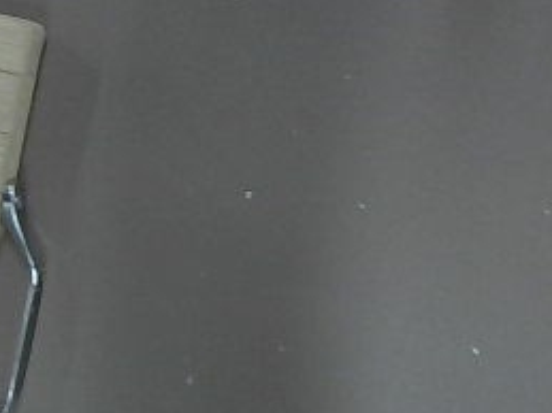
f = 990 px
The distance from the camera to the spot at (399, 22) comes out to 36.8cm.
The spot at (393, 15) has a depth from the camera of 36.8cm.
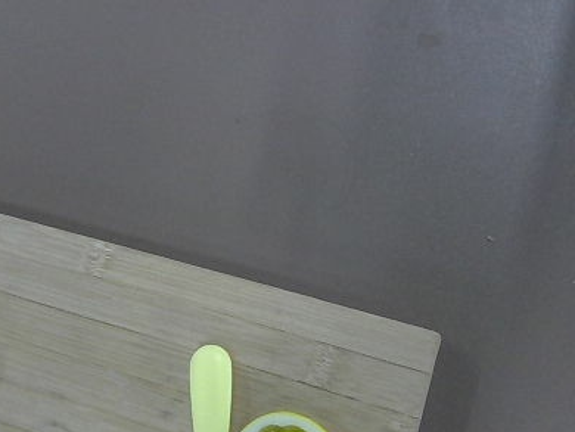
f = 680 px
The distance from the camera to the spot at (552, 84) comes out to 35.6cm.
The spot at (39, 47) has a depth from the camera of 41.7cm.
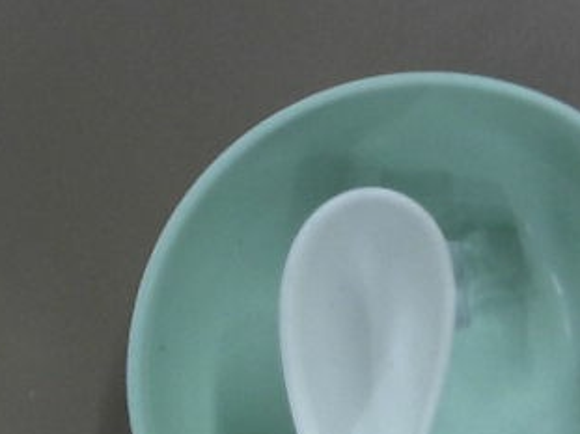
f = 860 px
The distance from the camera to the spot at (558, 328) comes out to 23.4cm.
The spot at (349, 43) has a depth from the camera of 25.3cm.
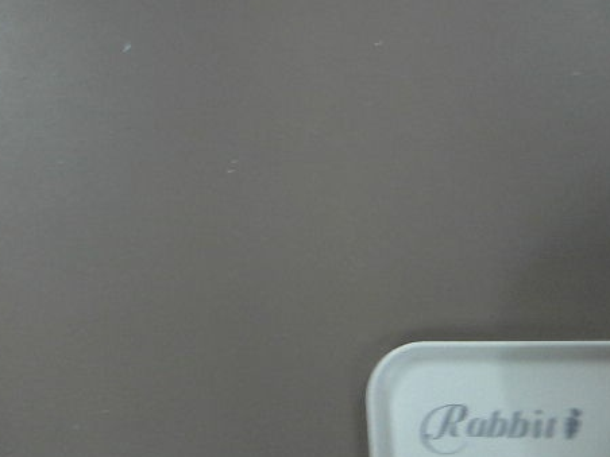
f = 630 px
The distance from the camera to the spot at (43, 229) comes out to 42.5cm.
The spot at (439, 325) has a depth from the camera of 38.4cm.
